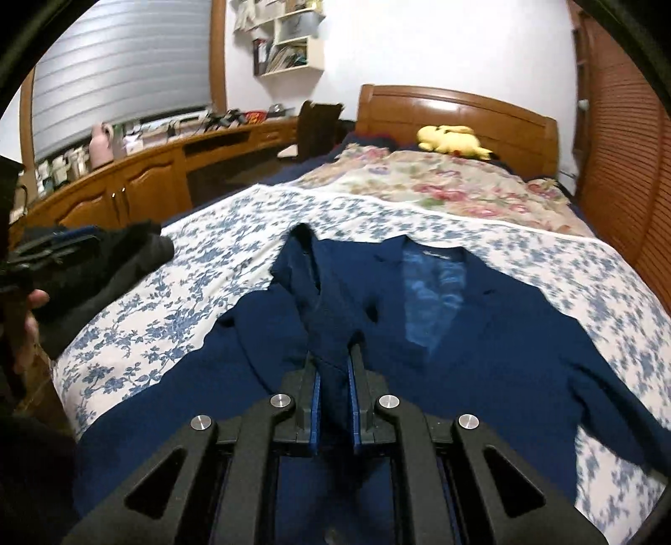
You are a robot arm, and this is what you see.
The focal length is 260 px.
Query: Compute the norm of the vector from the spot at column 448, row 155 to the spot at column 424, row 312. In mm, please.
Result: 1289
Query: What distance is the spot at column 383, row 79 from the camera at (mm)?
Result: 1353
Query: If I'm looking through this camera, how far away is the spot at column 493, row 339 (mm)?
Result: 274
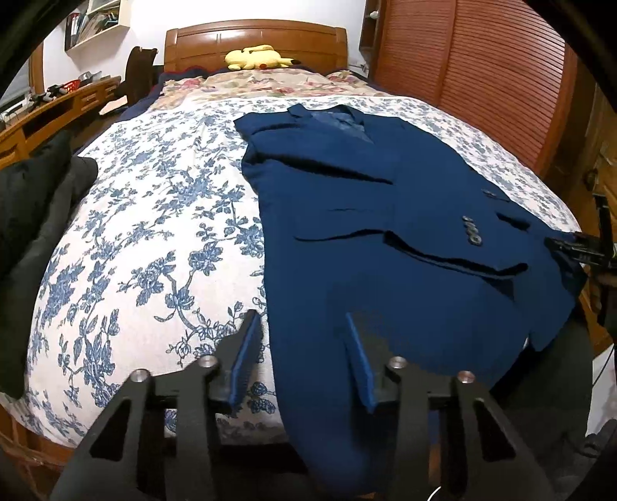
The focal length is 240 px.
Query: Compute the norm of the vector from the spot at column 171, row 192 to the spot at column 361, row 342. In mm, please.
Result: 263
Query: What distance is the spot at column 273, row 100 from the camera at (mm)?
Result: 656
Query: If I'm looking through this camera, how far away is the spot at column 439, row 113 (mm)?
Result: 679
